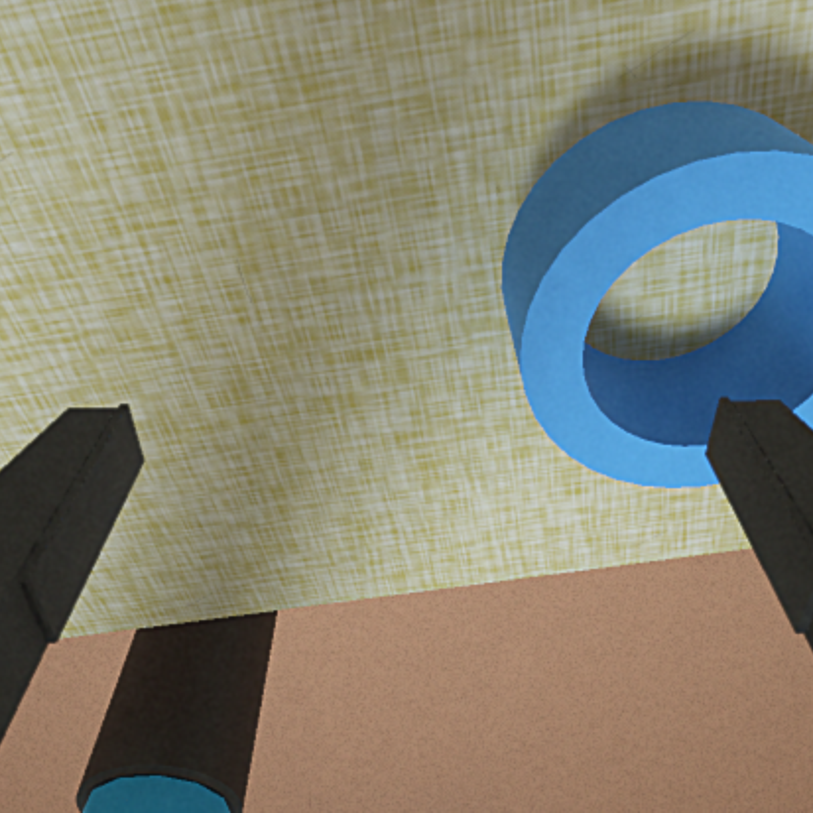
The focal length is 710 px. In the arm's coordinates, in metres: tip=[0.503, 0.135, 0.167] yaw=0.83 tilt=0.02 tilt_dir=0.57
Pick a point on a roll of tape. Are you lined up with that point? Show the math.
Roll of tape: at (782, 341)
Spot straight below the gripper: (414, 143)
Offset right in the picture: about 0.119 m
Offset up in the picture: about -0.061 m
Picture right, in the arm's axes = (cos(yaw), sin(yaw)) = (cos(0.83), sin(0.83)) = (0.675, 0.738)
Picture up, in the arm's axes = (-sin(yaw), cos(yaw)) = (-0.738, 0.675)
Move = offset right * picture right + offset up * picture up = 0.119 * (0.675, 0.738) + (-0.061) * (-0.738, 0.675) = (0.125, 0.047) m
New position = tip + move = (0.503, 0.135) + (0.125, 0.047) = (0.628, 0.182) m
Distance to move = sqrt(0.125^2 + 0.047^2) = 0.134 m
Lined up (within 0.02 m)? 0.134 >= 0.02, so no
